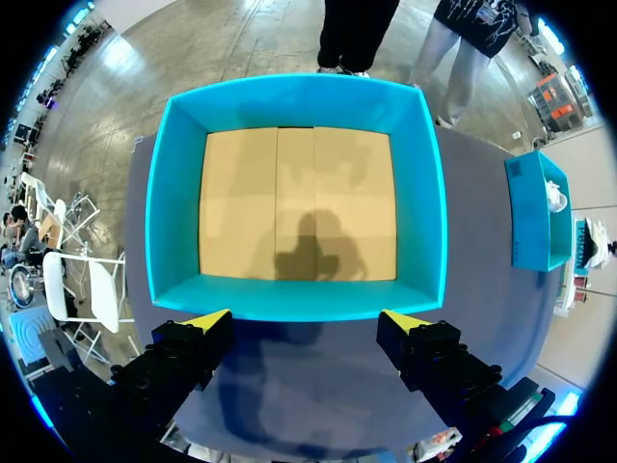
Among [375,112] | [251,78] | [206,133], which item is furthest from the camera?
[206,133]

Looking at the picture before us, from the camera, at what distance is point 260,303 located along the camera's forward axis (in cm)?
23.2

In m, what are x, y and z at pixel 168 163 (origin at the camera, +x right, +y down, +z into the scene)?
(-0.198, -0.104, 0.229)

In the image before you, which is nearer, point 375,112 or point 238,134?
point 375,112

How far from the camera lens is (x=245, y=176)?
1.100 feet

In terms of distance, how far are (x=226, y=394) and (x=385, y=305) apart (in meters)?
0.418

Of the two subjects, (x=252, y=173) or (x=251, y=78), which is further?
(x=252, y=173)

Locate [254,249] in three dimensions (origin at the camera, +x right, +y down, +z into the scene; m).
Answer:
(-0.088, 0.022, 0.336)

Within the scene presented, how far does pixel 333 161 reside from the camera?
33.7cm

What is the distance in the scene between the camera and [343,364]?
1.126 feet

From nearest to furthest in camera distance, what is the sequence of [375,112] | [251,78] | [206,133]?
1. [251,78]
2. [375,112]
3. [206,133]

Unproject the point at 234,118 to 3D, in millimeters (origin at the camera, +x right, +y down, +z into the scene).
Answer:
(-125, -204, 294)

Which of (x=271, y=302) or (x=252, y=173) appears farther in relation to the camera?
(x=252, y=173)

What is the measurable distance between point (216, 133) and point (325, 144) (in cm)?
21.2

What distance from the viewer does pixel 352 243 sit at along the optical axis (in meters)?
0.338

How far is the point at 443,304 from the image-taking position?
34.5cm

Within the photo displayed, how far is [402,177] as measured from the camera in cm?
30.6

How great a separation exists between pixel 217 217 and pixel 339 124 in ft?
0.899

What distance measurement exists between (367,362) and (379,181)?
1.153 ft

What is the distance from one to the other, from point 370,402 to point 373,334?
0.675 feet

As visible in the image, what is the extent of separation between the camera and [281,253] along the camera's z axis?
33.7 centimetres

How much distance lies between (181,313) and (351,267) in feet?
1.145

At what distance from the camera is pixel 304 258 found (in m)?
0.337
